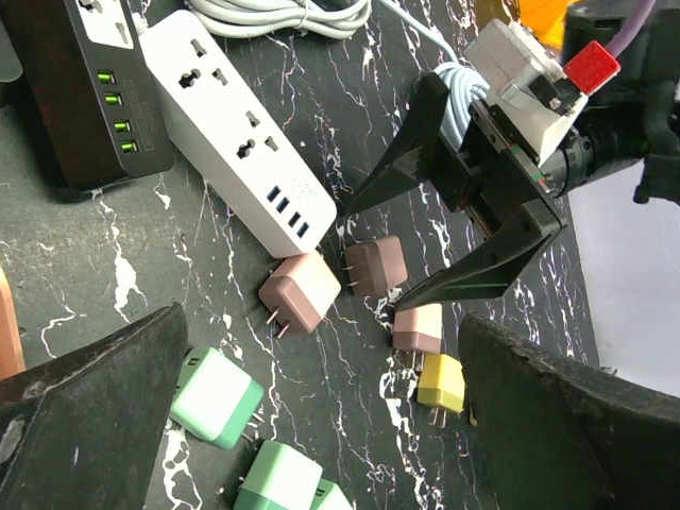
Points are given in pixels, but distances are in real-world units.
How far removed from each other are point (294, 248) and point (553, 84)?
0.172 meters

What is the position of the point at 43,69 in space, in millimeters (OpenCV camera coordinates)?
(-130, -81, 195)

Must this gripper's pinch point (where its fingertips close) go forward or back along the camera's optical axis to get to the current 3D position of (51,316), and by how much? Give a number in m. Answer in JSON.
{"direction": "forward", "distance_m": 0.069}

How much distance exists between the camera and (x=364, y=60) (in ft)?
1.366

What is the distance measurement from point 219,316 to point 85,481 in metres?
0.200

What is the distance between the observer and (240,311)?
29.6 cm

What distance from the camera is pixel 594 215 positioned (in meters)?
0.781

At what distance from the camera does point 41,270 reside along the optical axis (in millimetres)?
218

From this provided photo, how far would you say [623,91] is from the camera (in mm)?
291

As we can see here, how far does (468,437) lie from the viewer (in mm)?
471

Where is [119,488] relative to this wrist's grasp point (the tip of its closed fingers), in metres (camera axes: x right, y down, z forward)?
(-0.043, 0.033, -0.049)

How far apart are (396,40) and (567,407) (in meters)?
0.445

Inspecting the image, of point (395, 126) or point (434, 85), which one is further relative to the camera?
point (395, 126)

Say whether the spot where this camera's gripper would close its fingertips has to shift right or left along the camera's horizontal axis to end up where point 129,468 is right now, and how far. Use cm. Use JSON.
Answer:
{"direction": "left", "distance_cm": 4.3}

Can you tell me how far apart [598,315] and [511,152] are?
0.656 meters

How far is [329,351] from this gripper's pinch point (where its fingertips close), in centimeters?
20.5

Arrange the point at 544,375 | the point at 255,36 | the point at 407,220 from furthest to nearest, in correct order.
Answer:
the point at 407,220 → the point at 255,36 → the point at 544,375

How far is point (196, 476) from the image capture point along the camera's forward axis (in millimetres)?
262

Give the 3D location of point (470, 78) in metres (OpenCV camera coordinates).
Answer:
(0.131, -0.178, 0.466)

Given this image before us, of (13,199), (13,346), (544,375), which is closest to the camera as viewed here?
(544,375)

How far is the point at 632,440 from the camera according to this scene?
0.066 m

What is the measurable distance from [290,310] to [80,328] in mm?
120

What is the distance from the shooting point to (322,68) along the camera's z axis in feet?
1.236

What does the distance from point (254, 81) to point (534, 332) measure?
0.483 metres

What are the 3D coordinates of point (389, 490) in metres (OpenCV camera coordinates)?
(0.041, 0.194, 0.377)

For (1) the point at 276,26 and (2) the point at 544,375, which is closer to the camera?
(2) the point at 544,375
